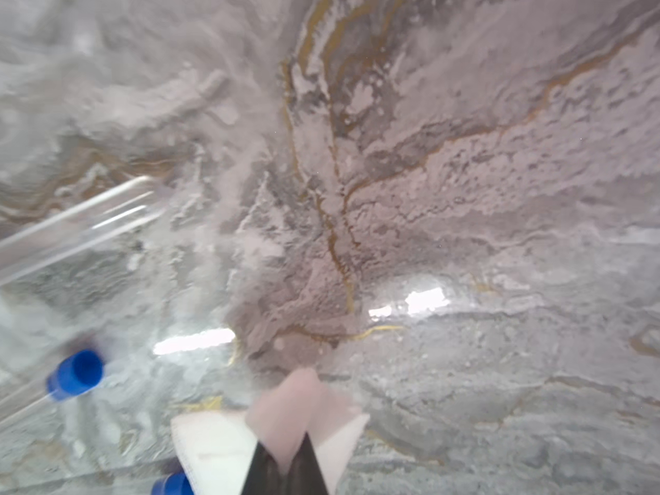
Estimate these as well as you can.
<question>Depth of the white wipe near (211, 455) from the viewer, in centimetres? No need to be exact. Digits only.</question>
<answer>11</answer>
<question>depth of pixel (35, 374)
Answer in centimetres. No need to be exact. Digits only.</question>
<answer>14</answer>
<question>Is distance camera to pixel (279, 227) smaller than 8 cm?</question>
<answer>No</answer>
